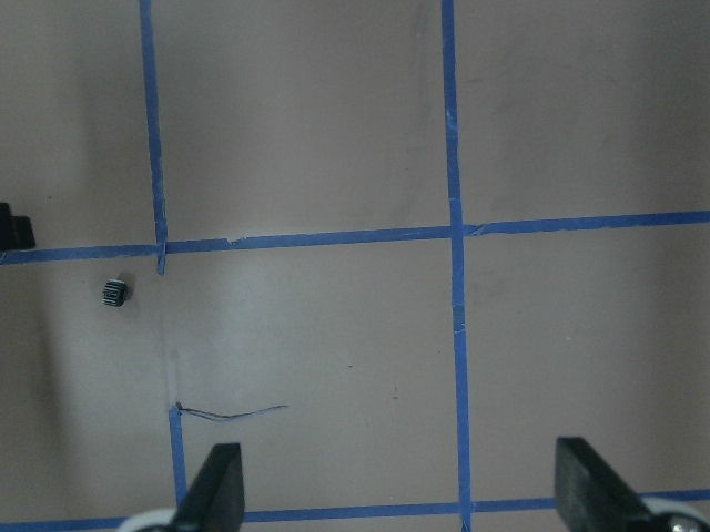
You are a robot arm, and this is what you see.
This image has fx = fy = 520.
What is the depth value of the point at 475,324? Approximately 0.436 m
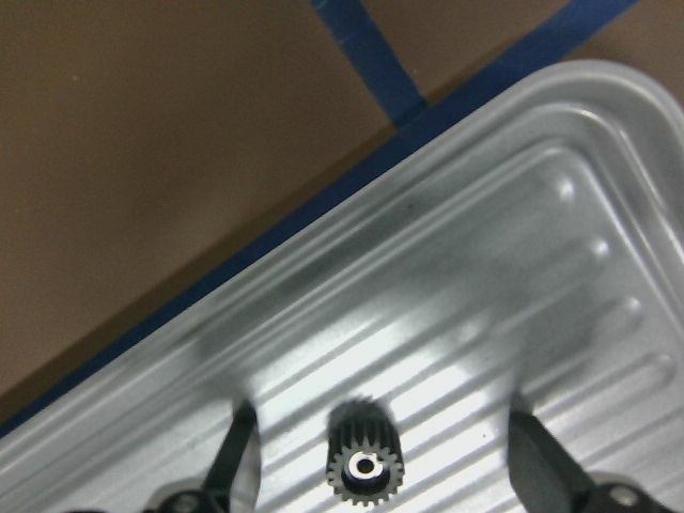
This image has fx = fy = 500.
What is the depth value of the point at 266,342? Approximately 0.140 m
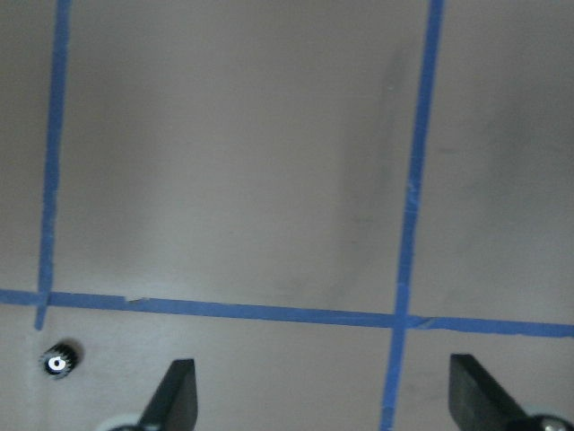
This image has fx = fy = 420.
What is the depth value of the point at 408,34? Approximately 0.294 m
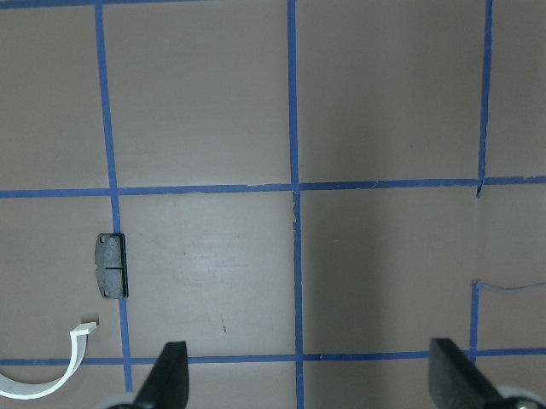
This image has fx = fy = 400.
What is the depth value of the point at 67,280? Approximately 0.540 m
